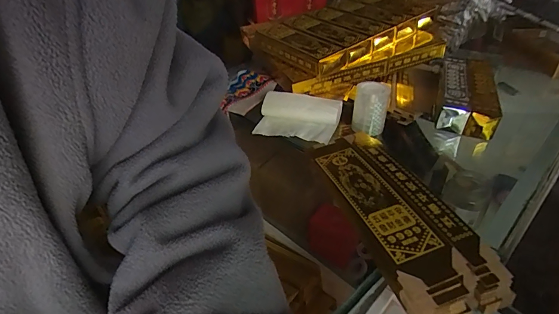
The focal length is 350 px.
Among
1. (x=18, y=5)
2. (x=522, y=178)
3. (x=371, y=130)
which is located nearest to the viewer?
(x=18, y=5)

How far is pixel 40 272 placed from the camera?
0.21m

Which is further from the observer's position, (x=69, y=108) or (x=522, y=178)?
(x=522, y=178)

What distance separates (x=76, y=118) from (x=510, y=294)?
1.241 ft

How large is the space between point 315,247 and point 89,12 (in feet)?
1.82

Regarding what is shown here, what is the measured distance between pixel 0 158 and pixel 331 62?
500 millimetres

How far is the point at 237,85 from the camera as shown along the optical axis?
68.2 cm

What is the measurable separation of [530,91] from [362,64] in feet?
2.05

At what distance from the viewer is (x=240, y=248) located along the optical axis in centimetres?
23.3

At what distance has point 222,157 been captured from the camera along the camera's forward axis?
0.929 feet

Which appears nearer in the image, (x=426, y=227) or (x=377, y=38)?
(x=426, y=227)

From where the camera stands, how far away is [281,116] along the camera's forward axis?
0.58 meters

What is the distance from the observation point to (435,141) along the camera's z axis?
565 mm

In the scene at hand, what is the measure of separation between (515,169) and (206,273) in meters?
1.09

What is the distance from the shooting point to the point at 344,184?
1.371 ft

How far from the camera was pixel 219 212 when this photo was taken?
0.846 feet

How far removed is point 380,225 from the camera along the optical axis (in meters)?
0.36

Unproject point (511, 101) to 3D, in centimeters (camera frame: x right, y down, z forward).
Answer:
(66.6, -15.8, 100.6)

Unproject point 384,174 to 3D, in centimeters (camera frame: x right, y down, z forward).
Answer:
(12.6, 2.0, 42.2)

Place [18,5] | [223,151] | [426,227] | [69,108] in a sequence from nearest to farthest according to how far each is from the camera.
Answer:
[18,5]
[69,108]
[223,151]
[426,227]

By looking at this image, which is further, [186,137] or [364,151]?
[364,151]

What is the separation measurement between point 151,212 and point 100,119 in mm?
71

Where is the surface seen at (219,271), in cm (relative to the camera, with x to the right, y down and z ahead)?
(-3.7, 7.2, 21.8)
